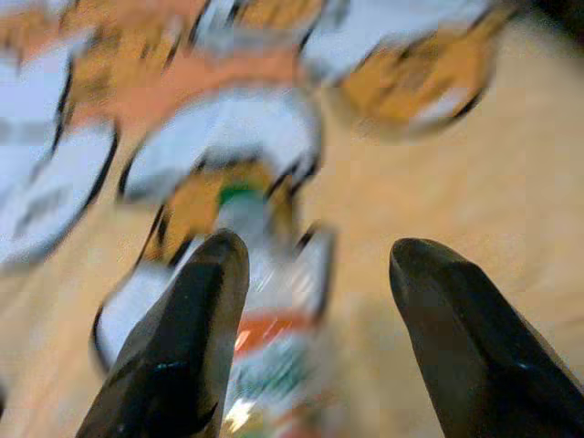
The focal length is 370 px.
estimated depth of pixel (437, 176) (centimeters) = 22.8
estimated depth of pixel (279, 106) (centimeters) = 29.5
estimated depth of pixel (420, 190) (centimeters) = 22.3
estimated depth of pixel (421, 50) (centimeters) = 31.6
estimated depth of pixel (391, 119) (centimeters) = 26.6
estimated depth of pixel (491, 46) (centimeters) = 30.5
